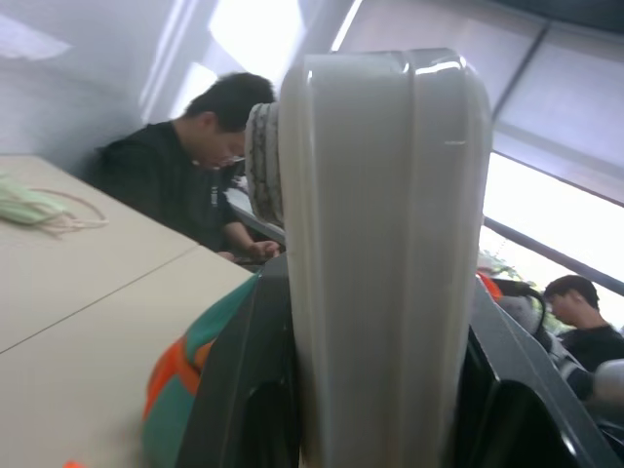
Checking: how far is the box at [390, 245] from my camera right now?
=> I'd say 5.6cm.
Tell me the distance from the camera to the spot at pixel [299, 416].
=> 6.3cm, roughly.
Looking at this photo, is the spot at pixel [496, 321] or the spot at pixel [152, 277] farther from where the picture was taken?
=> The spot at pixel [152, 277], I'd say.
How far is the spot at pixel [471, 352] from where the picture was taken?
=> 6.0cm or so.
